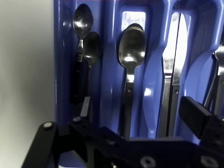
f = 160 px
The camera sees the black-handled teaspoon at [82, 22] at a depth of 228 millimeters.
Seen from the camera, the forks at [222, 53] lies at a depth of 251 millimeters.
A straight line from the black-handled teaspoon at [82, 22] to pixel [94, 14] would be 20 millimeters long.
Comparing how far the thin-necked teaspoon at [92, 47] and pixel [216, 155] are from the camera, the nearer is pixel [216, 155].
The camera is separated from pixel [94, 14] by 229 millimeters.
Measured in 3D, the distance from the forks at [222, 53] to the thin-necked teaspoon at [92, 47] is 197 millimeters.
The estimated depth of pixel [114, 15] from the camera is 197 millimeters.
